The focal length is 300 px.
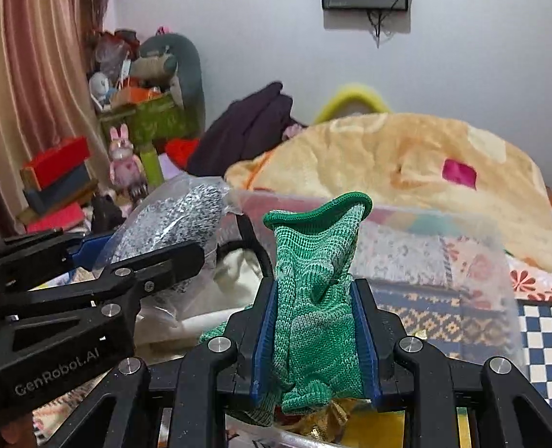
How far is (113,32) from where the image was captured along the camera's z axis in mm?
1554

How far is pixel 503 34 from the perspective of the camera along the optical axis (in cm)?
86.2

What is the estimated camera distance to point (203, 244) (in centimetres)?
15.2

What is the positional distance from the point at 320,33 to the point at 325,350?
4.965 ft

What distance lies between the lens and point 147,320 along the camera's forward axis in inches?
5.19

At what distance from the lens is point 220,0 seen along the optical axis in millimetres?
1288

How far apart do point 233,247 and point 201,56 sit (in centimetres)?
168.8

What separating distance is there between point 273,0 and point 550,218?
149.6cm

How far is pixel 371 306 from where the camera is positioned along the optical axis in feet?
0.304

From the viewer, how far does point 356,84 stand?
4.354ft

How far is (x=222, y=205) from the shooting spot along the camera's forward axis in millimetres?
161

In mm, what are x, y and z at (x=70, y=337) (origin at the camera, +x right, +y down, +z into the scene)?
(-63, 34, 70)

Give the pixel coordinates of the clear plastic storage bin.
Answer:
[490, 278]

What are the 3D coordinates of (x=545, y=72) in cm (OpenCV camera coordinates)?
(125.9, -72.9, 84.8)

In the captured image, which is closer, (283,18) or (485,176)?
(485,176)

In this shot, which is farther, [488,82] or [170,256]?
[488,82]

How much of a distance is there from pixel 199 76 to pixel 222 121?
33.08 inches

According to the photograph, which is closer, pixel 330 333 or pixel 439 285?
pixel 330 333
